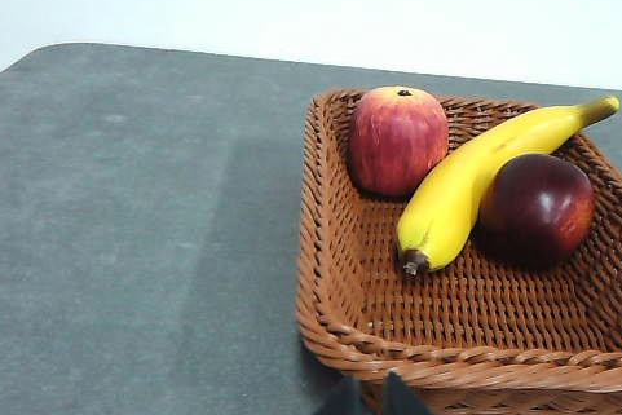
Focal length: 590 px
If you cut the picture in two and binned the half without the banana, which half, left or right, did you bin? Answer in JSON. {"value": "left"}
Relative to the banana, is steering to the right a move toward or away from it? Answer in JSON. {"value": "toward"}
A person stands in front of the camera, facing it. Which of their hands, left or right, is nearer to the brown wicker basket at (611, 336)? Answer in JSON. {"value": "left"}
